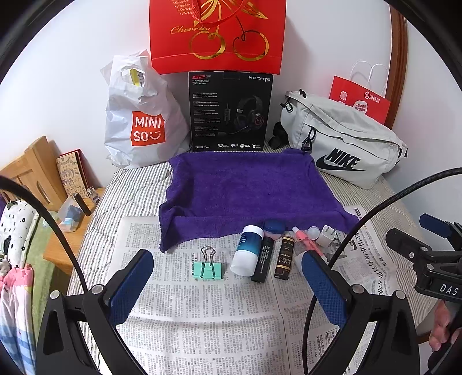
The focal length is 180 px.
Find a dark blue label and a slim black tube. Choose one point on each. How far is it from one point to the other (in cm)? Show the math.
Dark blue label: at (250, 247), depth ≈ 24.9 cm
Slim black tube: at (263, 259), depth ≈ 25.9 cm
Offset across the image ≈ 3.1 cm
Depth offset = 25.9 - 24.9 = 1.0 cm
Straight-line distance = sqrt(offset across the image^2 + depth offset^2) = sqrt(3.1^2 + 1.0^2) = 3.3 cm
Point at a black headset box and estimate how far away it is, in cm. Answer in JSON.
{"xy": [231, 111], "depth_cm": 41.4}
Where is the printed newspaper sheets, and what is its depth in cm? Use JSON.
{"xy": [202, 317], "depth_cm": 20.1}
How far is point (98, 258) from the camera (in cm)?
24.8
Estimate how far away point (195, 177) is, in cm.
40.2
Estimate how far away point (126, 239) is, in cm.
28.1
